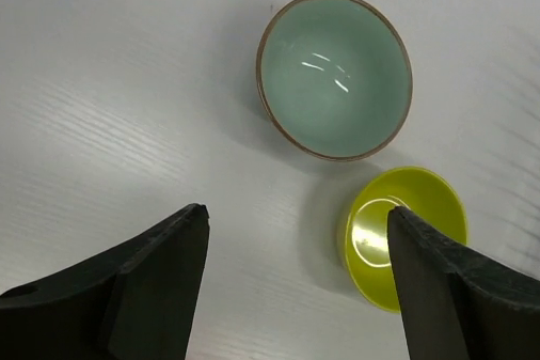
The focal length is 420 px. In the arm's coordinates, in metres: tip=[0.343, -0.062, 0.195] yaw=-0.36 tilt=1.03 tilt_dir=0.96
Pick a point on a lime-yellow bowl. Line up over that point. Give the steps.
Lime-yellow bowl: at (415, 188)
Where the gripper would land: (218, 210)
Gap right in the image ≈ 0.160 m
Gap up in the image ≈ 0.016 m
Image right, in the arm's axes = (cos(yaw), sin(yaw)) = (cos(-0.36), sin(-0.36)) = (0.936, -0.352)
Image up, in the arm's axes = (-sin(yaw), cos(yaw)) = (0.352, 0.936)
Move = gap right × image right + gap up × image up = 0.160 × (0.936, -0.352) + 0.016 × (0.352, 0.936) = (0.155, -0.041) m
Goal = tip + move = (0.343, -0.062) + (0.155, -0.041) = (0.498, -0.103) m
Length of the move = √(0.155² + (-0.041)²) = 0.160 m
Already lined up (within 0.02 m)? 0.160 ≥ 0.02, so no
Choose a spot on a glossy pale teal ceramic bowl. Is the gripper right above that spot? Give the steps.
Glossy pale teal ceramic bowl: at (332, 64)
Where the gripper would land: (218, 210)
Gap right in the image ≈ 0.086 m
Gap up in the image ≈ 0.117 m
Image right, in the arm's axes = (cos(yaw), sin(yaw)) = (cos(-0.36), sin(-0.36)) = (0.936, -0.352)
Image up, in the arm's axes = (-sin(yaw), cos(yaw)) = (0.352, 0.936)
Move = gap right × image right + gap up × image up = 0.086 × (0.936, -0.352) + 0.117 × (0.352, 0.936) = (0.122, 0.079) m
Goal = tip + move = (0.343, -0.062) + (0.122, 0.079) = (0.465, 0.017) m
Length of the move = √(0.122² + 0.079²) = 0.145 m
Lined up (within 0.02 m)? 0.145 ≥ 0.02, so no
